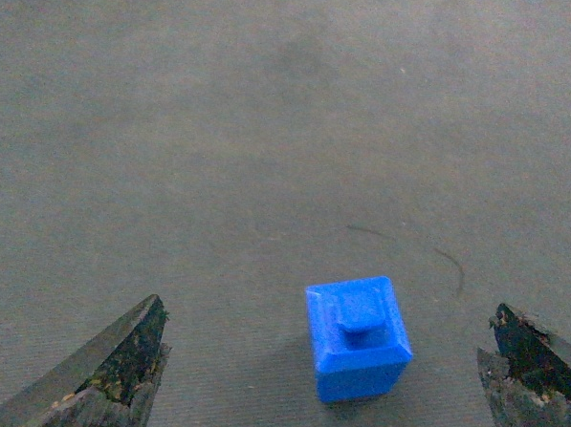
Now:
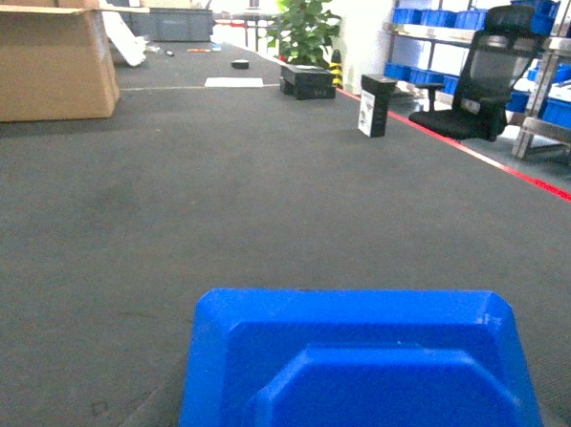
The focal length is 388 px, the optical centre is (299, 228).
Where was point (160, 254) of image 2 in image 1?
[377, 145]
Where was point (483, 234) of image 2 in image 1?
out of view
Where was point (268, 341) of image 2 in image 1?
moved
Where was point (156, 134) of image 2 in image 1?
out of view
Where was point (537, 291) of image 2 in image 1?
out of view
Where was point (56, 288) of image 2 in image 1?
[264, 179]
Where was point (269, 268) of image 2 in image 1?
[533, 185]
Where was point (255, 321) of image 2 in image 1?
moved
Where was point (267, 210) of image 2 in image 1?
[508, 90]
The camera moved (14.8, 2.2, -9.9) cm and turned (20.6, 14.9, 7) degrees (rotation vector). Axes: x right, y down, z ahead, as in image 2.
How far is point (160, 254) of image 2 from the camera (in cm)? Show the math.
Same point in image 1: (377, 145)
Lens distortion: small
Corrected for the turn = (377, 145) rotated by (-20.6, -14.9, -7) degrees = (272, 284)
Shift in x = 272 - 160 = 112 px
Pixels from centre = 272 - 299 = -27 px
Depth = (focal length * move right - pixels from centre * move ahead) / shift = (388 * 14.8 - (-27) * (-9.9)) / 112 = (5742.4 - 267.3) / 112 = 5475.1 / 112 = 48.9 cm
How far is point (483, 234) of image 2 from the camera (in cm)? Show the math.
Same point in image 1: out of view, so can't triangulate
Depth by eye: about 55.6 cm
